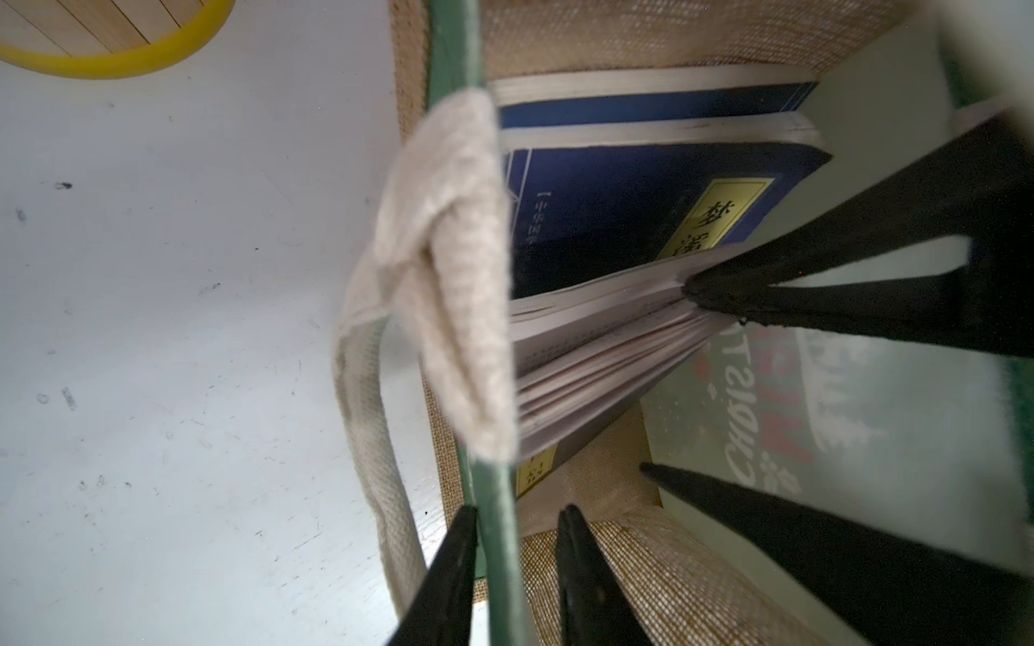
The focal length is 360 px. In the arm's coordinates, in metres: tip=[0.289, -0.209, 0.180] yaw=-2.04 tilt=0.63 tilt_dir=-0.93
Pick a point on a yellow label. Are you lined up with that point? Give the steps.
Yellow label: at (730, 194)
Spot straight below the gripper: (440, 415)
Offset right in the picture ≈ 0.096 m
Offset up in the picture ≈ 0.100 m
Picture right, in the arm's axes = (cos(yaw), sin(yaw)) = (cos(-2.04), sin(-2.04)) = (-0.452, -0.892)
Picture up, in the arm's axes = (-sin(yaw), cos(yaw)) = (0.892, -0.452)
Move = offset right * picture right + offset up * picture up = 0.096 * (-0.452, -0.892) + 0.100 * (0.892, -0.452) = (0.046, -0.131) m
New position = tip + move = (0.289, -0.209) + (0.046, -0.131) = (0.335, -0.340) m
Length of the move = sqrt(0.046^2 + (-0.131)^2) = 0.139 m
Lined up (within 0.02 m)? 0.139 >= 0.02, so no
